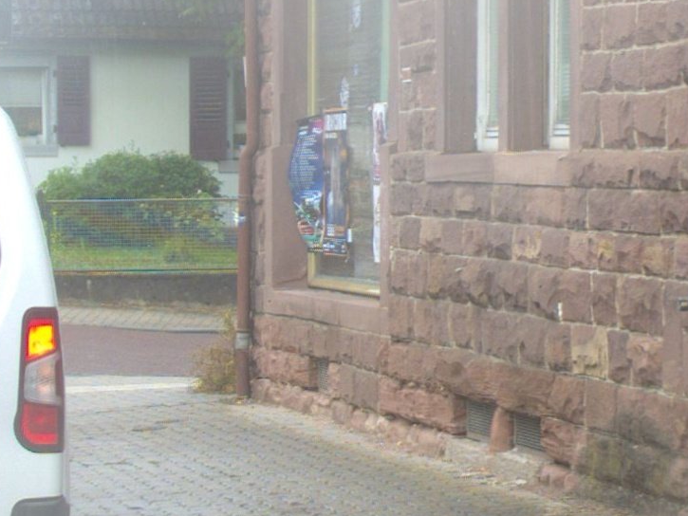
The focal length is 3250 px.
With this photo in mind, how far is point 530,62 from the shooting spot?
14.7 meters

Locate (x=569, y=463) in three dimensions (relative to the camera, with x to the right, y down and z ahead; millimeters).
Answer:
(977, 885, 14112)

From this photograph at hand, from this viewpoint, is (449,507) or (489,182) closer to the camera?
(449,507)

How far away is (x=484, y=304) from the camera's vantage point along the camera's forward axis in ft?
50.2

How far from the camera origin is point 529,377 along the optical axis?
14627mm

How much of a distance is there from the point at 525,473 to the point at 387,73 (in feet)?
13.9

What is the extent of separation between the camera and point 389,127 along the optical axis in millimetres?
18169

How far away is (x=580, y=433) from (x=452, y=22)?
282 cm

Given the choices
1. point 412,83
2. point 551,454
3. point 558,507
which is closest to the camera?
point 558,507

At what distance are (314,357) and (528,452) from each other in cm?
440

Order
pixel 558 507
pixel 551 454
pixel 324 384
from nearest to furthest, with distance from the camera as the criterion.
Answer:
pixel 558 507
pixel 551 454
pixel 324 384

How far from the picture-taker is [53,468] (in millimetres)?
9066

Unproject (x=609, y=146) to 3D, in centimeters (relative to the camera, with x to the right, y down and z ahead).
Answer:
(110, -46, 1348)

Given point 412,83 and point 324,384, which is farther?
point 324,384

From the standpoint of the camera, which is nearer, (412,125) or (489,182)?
(489,182)

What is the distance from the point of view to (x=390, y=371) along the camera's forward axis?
1711cm

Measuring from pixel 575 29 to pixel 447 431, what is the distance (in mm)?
2412

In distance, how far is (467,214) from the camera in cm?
1553

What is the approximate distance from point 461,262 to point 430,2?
1505mm

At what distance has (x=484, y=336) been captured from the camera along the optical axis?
15.4 metres

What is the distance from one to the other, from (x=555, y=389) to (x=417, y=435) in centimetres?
254

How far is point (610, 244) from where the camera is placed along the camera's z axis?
13426 mm

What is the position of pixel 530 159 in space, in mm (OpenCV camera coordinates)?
(839, -440, 14590)
